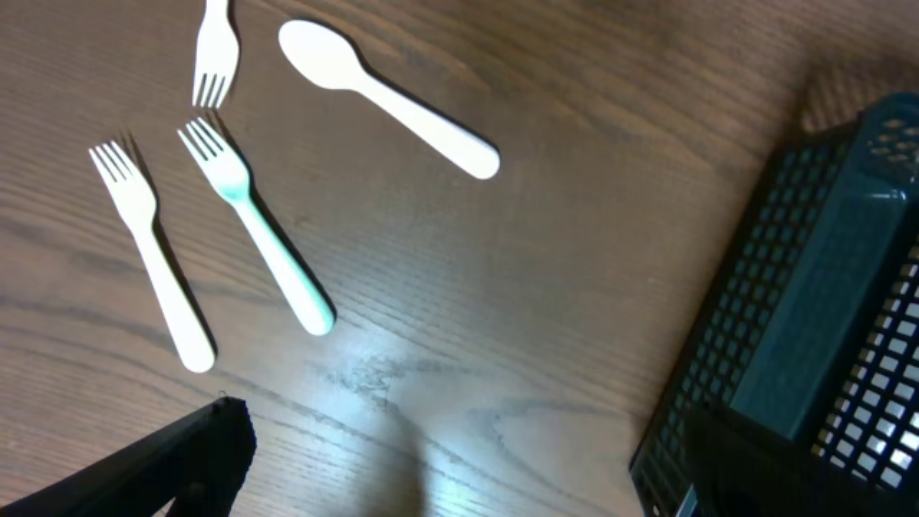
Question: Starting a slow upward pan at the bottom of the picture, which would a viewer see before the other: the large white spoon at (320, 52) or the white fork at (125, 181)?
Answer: the white fork

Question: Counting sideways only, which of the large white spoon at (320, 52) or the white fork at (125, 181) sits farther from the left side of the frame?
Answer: the large white spoon

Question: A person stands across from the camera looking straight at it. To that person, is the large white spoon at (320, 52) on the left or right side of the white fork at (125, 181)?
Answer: left

